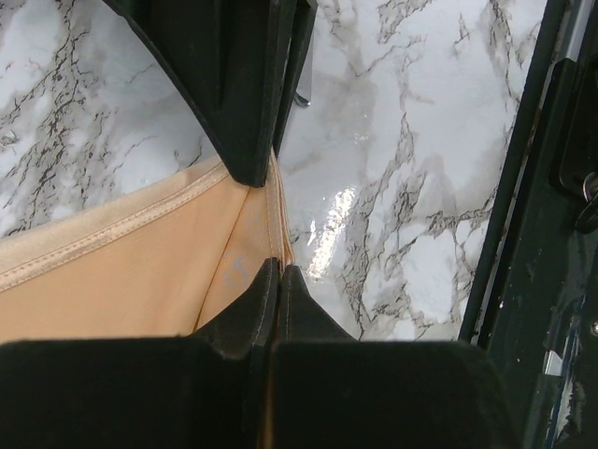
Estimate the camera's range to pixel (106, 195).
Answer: 19 centimeters.
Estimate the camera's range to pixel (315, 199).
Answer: 22 centimeters.
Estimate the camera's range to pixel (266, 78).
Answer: 14 centimeters.
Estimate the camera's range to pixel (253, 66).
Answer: 14 centimeters.
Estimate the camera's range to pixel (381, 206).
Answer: 23 centimeters.
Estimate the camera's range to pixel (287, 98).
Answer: 17 centimeters.
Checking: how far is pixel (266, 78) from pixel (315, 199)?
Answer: Somewhere around 9 centimeters.
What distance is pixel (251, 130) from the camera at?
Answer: Estimated at 15 centimeters.
